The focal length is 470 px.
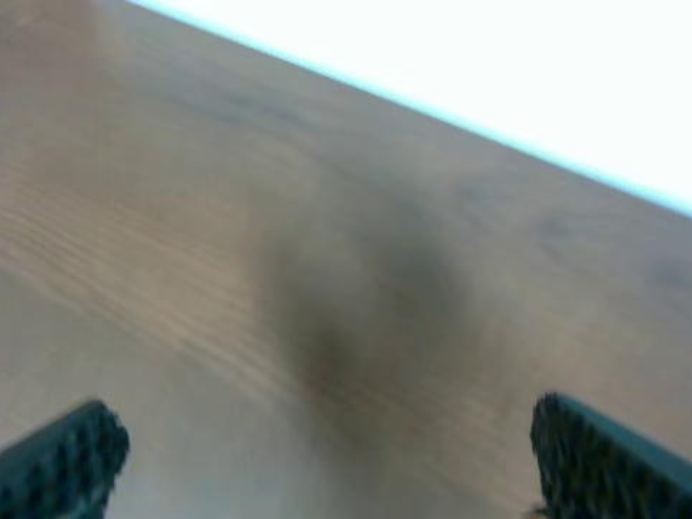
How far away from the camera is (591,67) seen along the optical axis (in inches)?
16.50

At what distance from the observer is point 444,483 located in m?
0.311

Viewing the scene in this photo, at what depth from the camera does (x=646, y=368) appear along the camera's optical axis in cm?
37.0

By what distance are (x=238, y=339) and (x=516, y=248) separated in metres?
0.245

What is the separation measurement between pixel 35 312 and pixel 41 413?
2.93 inches

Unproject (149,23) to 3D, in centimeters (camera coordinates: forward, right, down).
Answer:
(48.9, -21.2, -25.3)

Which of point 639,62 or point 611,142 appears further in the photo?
point 611,142

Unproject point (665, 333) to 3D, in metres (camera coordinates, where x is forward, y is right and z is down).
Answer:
(0.387, 0.257, 0.060)

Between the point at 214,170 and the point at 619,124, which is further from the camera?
the point at 619,124

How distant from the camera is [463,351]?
35.7 cm

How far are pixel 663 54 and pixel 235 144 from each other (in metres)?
0.366

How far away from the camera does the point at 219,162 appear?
1.356ft

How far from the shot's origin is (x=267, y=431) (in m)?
0.311

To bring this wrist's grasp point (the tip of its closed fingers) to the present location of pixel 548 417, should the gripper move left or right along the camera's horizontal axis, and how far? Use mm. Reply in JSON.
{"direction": "right", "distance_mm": 44}

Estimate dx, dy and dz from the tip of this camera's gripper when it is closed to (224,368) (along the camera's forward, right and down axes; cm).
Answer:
(23.2, -8.1, 4.3)

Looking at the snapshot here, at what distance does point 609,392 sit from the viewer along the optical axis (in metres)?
0.356

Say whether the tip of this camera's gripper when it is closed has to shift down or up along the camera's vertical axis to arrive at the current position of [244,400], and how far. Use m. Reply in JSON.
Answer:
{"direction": "down", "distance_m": 0.063}

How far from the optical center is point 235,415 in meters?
0.313

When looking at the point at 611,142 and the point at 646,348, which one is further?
the point at 611,142

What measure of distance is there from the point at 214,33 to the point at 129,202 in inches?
9.00

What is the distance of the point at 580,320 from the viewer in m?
0.383

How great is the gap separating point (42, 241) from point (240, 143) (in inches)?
7.20

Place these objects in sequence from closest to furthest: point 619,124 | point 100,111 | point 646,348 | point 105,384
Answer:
point 105,384
point 646,348
point 100,111
point 619,124

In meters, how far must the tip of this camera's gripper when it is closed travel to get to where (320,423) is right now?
0.237

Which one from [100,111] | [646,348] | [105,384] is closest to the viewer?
[105,384]

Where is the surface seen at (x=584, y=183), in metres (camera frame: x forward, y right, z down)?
(0.454, 0.226, -0.072)

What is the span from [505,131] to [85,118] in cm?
40.2
